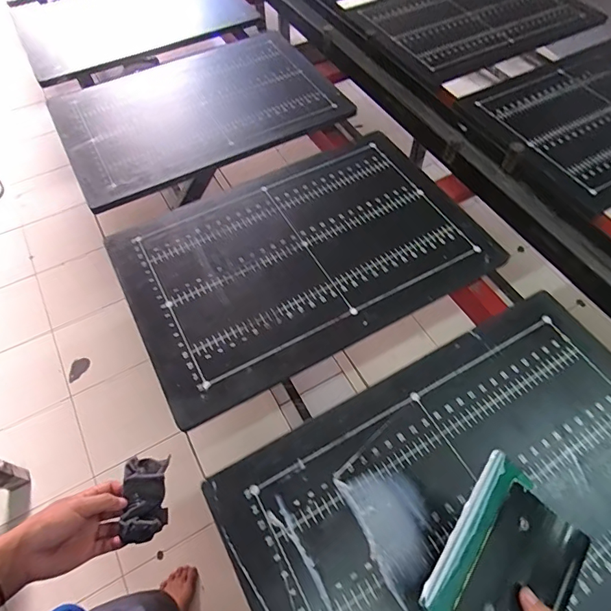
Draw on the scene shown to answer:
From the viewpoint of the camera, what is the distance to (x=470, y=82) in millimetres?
1079

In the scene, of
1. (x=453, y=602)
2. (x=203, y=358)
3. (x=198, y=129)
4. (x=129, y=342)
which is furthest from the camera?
(x=129, y=342)

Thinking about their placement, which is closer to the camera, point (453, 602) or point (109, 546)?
point (453, 602)

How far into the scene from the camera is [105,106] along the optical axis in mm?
1025

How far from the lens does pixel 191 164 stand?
914mm

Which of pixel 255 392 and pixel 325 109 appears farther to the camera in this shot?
pixel 325 109

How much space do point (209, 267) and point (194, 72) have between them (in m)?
0.686

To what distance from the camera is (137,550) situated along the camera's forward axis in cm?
133.4

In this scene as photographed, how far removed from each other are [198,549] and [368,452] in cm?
102.0

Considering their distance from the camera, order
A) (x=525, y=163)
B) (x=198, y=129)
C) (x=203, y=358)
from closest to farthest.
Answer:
1. (x=203, y=358)
2. (x=525, y=163)
3. (x=198, y=129)

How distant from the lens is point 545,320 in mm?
685

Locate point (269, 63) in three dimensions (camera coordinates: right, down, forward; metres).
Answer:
(-0.090, -0.608, 1.099)

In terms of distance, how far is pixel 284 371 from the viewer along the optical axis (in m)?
0.642

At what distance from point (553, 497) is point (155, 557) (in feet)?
3.969

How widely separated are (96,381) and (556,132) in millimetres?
1709

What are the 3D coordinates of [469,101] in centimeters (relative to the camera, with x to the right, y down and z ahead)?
(38.2, -47.5, 101.9)

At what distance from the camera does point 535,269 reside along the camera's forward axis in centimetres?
186.7

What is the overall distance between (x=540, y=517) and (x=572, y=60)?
1137 mm

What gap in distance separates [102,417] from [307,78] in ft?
4.704

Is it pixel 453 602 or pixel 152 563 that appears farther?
pixel 152 563

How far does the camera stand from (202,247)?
30.79 inches

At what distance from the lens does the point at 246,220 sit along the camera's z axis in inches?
32.10

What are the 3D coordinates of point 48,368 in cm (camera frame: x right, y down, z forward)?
(-111.2, 27.1, 189.9)
